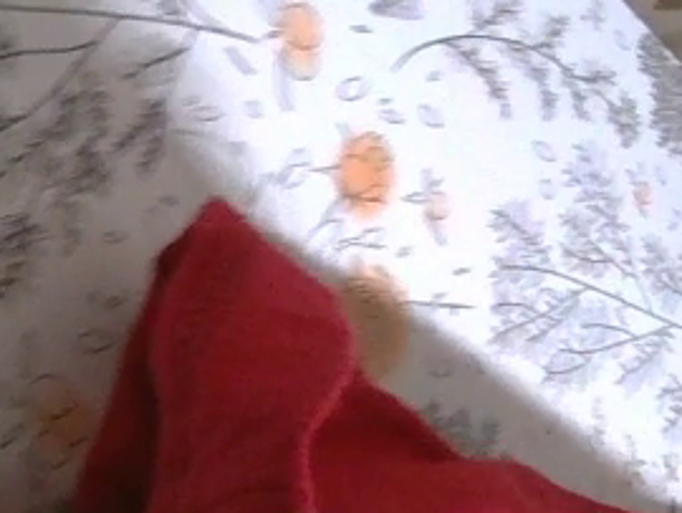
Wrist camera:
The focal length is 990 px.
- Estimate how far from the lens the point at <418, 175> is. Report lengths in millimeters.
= 268
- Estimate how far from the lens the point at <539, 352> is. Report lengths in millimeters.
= 309
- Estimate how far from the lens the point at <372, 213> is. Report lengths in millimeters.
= 253
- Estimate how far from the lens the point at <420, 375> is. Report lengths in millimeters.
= 266
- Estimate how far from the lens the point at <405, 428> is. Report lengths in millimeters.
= 241
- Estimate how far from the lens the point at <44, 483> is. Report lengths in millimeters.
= 178
